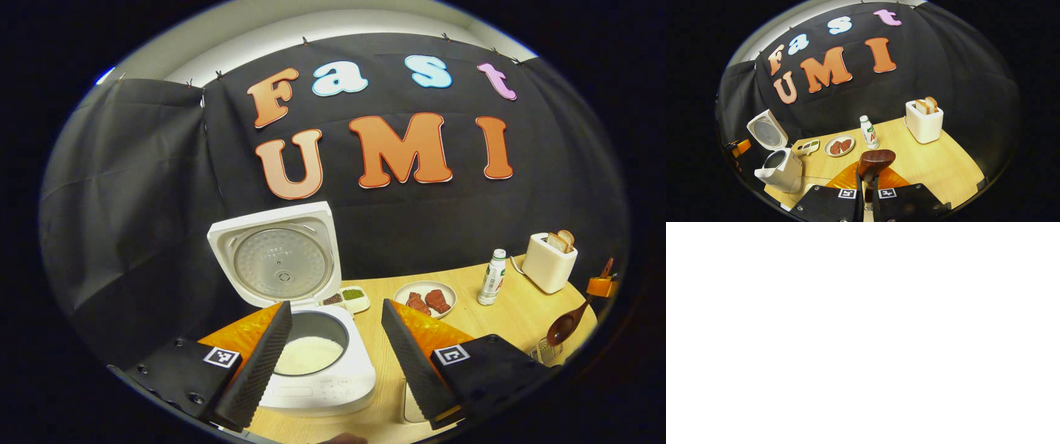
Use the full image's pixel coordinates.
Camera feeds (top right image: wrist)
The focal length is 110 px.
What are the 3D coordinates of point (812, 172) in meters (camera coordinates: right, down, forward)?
(-0.268, 0.363, 0.402)

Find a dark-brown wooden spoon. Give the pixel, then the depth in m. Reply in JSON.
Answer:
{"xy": [874, 162], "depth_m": 0.076}

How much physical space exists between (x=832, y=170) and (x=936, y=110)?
21.64 inches

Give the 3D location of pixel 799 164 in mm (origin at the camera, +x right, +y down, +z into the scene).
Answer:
(-348, 322, 402)

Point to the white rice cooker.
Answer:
(780, 166)

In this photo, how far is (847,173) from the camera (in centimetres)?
9.6

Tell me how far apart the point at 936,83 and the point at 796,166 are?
1.089 meters

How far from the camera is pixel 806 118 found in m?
0.859

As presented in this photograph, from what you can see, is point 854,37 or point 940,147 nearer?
point 940,147

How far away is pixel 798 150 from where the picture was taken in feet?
2.203

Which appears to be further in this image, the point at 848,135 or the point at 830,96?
the point at 830,96

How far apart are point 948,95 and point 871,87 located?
0.646 meters

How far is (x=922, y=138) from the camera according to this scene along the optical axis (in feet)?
1.192

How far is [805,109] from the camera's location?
0.817 meters

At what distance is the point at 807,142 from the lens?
73.6 centimetres

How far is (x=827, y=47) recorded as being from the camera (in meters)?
0.581

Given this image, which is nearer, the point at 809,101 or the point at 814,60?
the point at 814,60

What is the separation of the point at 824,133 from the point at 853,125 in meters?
0.317

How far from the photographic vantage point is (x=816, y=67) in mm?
649
